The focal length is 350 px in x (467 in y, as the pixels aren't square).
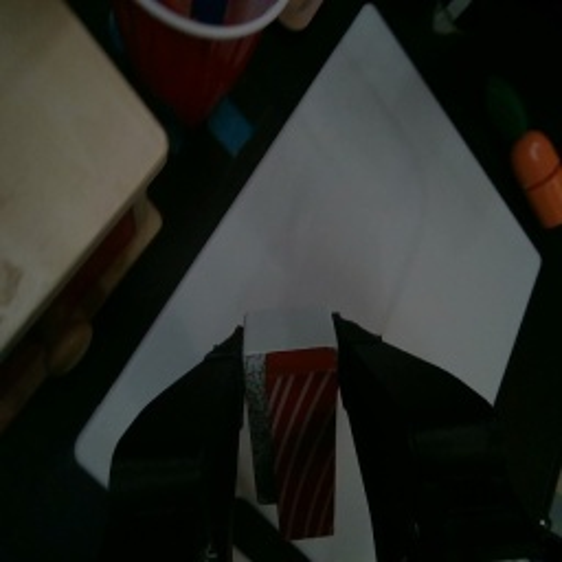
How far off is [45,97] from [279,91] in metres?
0.183

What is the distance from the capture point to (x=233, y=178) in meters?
0.262

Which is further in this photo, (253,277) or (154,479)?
(253,277)

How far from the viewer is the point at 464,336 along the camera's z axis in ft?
1.054

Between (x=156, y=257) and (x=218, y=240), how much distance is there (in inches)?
1.74

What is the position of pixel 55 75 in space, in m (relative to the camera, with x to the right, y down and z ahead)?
(-0.090, -0.062, 0.135)

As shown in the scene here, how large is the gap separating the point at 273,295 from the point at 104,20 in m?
0.190

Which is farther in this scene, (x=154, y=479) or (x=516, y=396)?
(x=516, y=396)

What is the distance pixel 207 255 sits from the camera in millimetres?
251

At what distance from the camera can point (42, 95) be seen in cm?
13.3

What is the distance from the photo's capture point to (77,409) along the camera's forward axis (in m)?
0.218

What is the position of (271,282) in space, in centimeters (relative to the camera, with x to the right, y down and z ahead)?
(-0.8, -0.1, 26.5)

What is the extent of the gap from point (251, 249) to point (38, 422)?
0.529 feet

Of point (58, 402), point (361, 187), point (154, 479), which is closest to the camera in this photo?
point (154, 479)

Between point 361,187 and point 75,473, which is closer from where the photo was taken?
point 75,473

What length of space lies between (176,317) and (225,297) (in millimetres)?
36

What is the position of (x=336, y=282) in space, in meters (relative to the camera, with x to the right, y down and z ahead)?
(0.045, -0.001, 0.284)

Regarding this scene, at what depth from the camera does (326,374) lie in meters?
0.109

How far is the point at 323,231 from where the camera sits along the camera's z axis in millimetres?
283

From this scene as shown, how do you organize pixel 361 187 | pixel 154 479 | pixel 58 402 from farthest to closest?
pixel 361 187, pixel 58 402, pixel 154 479

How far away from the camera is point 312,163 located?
284 millimetres

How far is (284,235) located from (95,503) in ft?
0.617

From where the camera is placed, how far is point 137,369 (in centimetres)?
23.1
